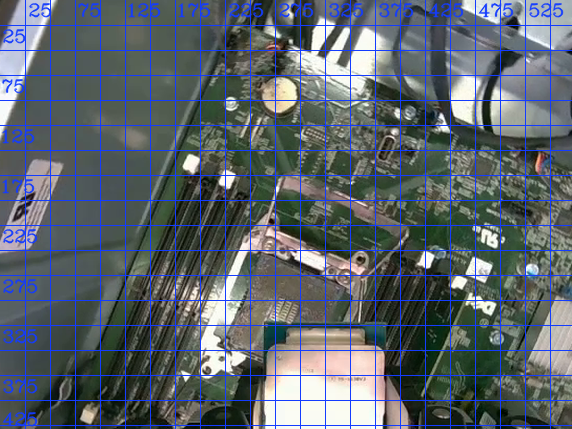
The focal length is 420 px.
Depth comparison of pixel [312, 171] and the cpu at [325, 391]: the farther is pixel [312, 171].
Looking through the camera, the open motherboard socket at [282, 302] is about 23.8 cm away.
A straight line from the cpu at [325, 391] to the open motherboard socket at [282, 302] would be 9.5 cm long.
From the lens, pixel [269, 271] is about 23.7 cm away.
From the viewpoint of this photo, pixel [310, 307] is 23.7 cm away.
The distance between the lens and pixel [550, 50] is 15.6 cm.
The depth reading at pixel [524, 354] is 23.2 cm.
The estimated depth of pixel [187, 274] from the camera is 23.7 cm.
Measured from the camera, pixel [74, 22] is 11.2 cm away.
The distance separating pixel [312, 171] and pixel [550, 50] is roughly 12.5 cm.
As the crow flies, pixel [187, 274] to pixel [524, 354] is 19.8 cm.
